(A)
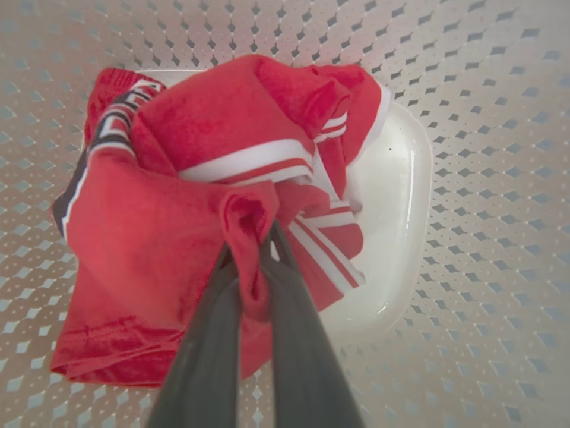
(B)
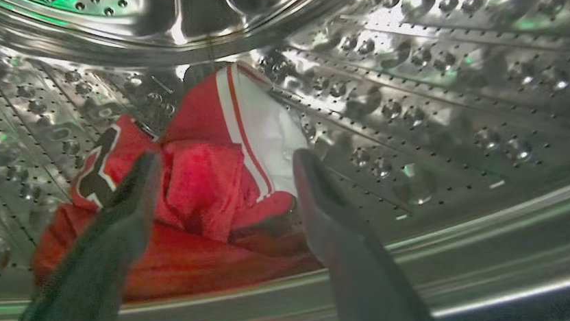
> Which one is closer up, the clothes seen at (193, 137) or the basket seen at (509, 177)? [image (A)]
It looks like the clothes is nearer.
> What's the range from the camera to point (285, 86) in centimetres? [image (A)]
That's 15.4 cm.
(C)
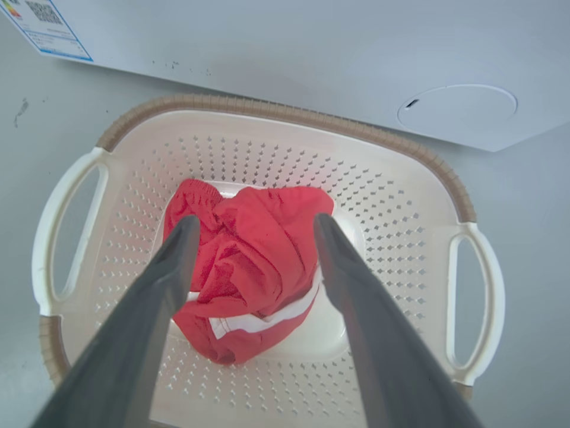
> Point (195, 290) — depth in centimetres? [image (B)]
Somewhere near 15.2 cm.
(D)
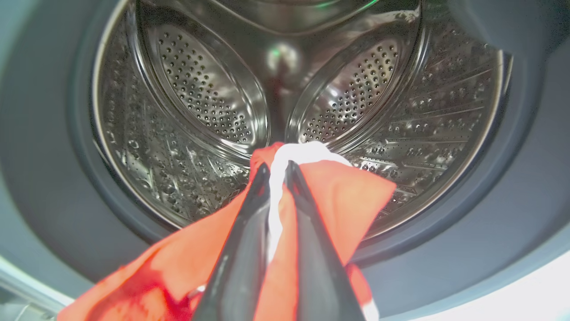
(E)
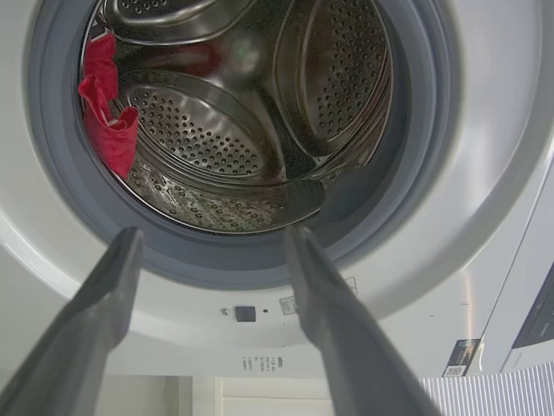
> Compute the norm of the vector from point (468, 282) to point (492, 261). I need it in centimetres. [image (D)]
Roughly 2.9 cm in a straight line.
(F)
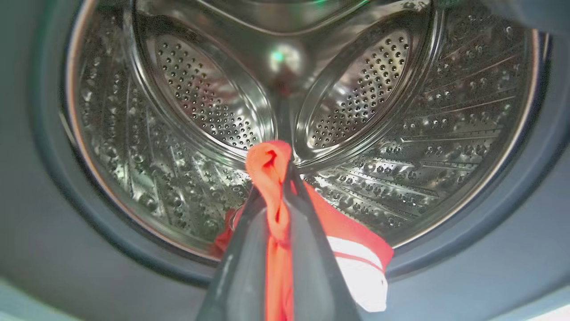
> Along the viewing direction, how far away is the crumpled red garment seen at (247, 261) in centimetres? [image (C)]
Somewhere near 27.0 cm.
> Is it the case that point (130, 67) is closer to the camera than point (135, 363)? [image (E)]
No
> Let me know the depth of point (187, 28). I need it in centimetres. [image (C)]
Somewhere near 25.8 cm.
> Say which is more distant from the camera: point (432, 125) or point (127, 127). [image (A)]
Point (432, 125), I'd say.
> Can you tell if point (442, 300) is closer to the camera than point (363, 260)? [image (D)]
Yes
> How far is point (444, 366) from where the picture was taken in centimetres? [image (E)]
Looks like 43.0 cm.
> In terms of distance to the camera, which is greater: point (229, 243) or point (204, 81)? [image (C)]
Point (204, 81) is deeper.
